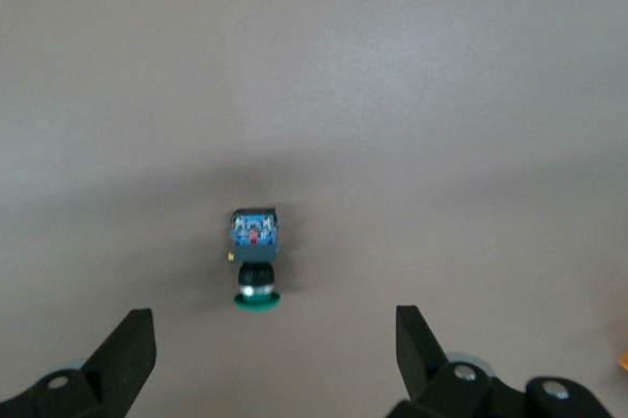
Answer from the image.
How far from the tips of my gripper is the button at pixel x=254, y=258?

roughly 14.6 cm

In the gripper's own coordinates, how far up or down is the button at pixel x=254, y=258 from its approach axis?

2.7 cm down

